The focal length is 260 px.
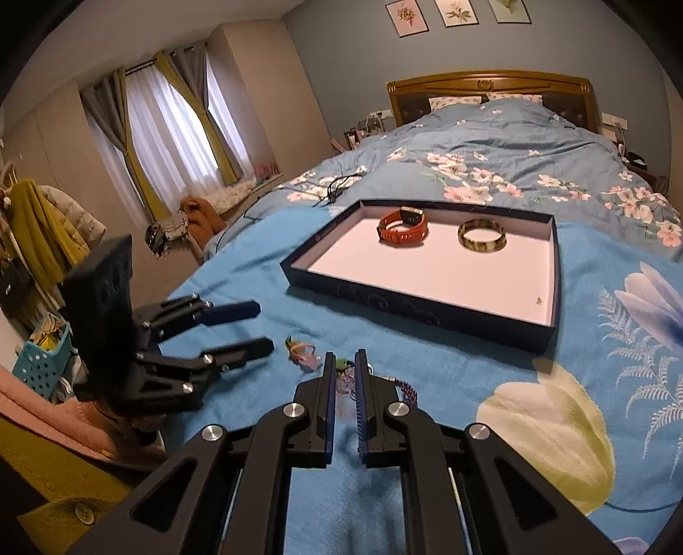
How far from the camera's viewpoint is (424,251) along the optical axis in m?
0.30

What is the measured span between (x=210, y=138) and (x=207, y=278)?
2434 millimetres

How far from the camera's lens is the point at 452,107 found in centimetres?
143.4

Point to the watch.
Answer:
(404, 226)

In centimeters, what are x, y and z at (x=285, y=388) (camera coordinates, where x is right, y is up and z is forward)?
(-5.0, -8.1, 21.4)

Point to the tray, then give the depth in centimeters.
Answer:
[406, 305], 22.2 centimeters

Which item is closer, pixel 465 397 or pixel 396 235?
pixel 465 397

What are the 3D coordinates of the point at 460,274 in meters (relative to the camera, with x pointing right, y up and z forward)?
(0.121, 0.022, 0.252)

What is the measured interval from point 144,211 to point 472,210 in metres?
2.49

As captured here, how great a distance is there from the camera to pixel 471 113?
1.30m

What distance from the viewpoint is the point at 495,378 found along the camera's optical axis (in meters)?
0.16

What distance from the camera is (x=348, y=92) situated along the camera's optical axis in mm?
2125

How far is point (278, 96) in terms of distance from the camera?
204.4cm

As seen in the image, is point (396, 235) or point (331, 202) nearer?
point (396, 235)

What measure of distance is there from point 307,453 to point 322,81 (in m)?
3.16

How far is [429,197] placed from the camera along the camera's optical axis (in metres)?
0.54

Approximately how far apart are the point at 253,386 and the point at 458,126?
147.9 cm

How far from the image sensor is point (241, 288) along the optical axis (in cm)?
36.4

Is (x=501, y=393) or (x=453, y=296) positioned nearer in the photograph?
(x=501, y=393)
